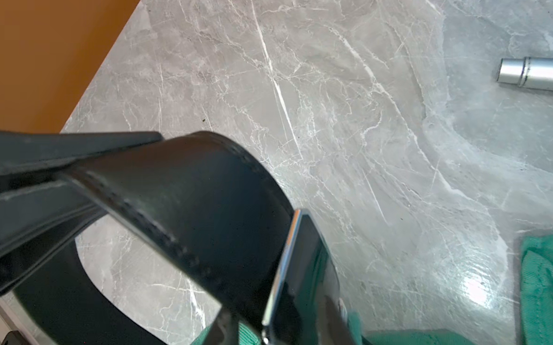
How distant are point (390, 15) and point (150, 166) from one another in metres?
0.450

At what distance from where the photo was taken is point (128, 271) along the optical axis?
0.474 meters

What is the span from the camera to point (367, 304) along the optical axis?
0.353m

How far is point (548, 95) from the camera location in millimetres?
338

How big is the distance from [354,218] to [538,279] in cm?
17.2

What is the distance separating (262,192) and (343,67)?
38.5 cm

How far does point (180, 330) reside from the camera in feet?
1.386

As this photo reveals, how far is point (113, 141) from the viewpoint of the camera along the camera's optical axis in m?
0.094

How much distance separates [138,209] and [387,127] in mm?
365

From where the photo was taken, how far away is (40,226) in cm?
8.4

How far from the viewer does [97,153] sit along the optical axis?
0.091 m

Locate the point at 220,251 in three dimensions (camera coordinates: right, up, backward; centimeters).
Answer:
(-1.5, -1.9, -8.4)

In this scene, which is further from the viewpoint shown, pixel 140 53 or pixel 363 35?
pixel 140 53

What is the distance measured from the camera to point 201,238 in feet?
0.269

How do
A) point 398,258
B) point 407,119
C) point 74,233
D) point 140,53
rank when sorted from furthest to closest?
1. point 140,53
2. point 407,119
3. point 398,258
4. point 74,233

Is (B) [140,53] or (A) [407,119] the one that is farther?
(B) [140,53]

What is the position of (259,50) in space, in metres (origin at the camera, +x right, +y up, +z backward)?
(-0.028, 0.190, -0.500)

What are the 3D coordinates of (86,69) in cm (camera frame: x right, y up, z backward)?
(-39.7, 20.3, -64.0)

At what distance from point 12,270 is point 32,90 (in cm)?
62.2

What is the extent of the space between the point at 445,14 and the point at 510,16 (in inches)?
2.92

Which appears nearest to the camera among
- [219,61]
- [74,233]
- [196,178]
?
[196,178]

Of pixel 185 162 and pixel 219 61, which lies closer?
pixel 185 162

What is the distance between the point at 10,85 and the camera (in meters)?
0.548
